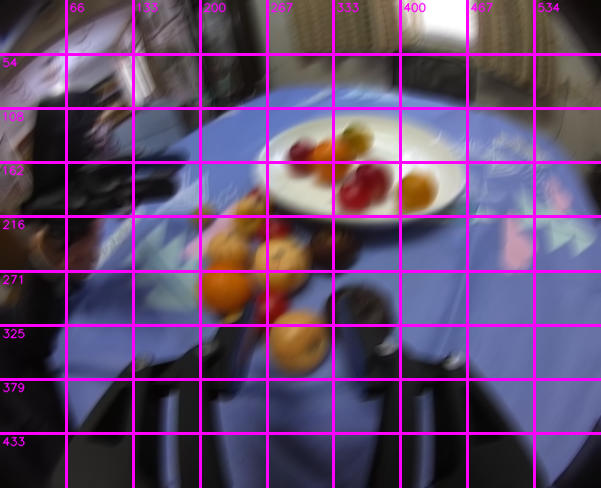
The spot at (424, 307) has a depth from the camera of 0.149 m.
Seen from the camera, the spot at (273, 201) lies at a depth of 0.253 m.
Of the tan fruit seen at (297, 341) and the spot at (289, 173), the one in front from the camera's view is the tan fruit seen at (297, 341).
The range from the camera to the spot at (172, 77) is 1.504 m.
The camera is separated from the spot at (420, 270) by 0.171 m.
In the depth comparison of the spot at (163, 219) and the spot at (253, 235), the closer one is the spot at (253, 235).
